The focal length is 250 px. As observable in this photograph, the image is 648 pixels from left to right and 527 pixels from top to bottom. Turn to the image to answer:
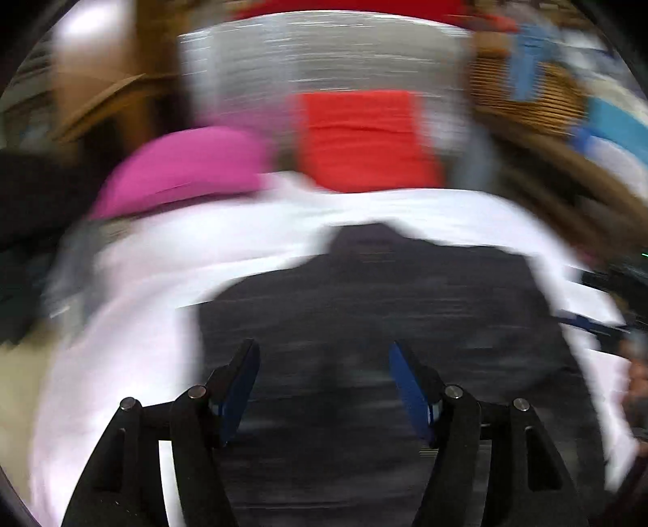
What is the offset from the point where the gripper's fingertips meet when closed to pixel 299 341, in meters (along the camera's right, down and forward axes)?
(-0.025, 0.037, 0.146)

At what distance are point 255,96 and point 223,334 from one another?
778 millimetres

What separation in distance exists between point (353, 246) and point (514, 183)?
3.124ft

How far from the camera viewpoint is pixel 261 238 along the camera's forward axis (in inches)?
17.74

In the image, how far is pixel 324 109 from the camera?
641 millimetres

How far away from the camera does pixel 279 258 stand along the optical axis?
1.411ft

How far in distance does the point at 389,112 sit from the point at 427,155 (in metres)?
0.181

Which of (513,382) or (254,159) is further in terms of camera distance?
(254,159)

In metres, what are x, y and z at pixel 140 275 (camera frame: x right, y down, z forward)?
(-0.396, -0.009, 0.437)

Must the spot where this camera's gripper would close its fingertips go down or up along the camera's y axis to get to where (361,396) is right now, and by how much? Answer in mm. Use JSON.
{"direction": "down", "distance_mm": 80}

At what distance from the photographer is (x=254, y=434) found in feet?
0.633

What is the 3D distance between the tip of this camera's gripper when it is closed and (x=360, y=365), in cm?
13.8

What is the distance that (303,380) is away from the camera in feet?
0.780

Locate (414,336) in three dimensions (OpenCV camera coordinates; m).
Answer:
(0.107, 0.067, 0.272)

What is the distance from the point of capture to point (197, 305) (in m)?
0.323

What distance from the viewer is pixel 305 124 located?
0.652 meters

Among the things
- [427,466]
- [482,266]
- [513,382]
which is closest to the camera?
[427,466]

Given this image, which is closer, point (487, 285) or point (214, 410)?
point (214, 410)

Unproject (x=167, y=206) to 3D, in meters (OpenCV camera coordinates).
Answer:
(-0.343, -0.161, 0.456)

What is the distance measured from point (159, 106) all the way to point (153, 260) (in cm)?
57.9

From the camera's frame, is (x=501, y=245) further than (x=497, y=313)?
Yes

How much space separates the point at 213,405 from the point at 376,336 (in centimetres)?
23.3

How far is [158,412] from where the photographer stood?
2.52 inches

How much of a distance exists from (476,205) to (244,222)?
0.567 metres

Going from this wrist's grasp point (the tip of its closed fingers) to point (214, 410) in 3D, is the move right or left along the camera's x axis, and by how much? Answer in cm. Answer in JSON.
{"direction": "left", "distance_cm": 3.5}

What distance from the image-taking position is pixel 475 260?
0.346 m

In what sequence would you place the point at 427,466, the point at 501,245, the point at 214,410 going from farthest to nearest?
1. the point at 501,245
2. the point at 427,466
3. the point at 214,410
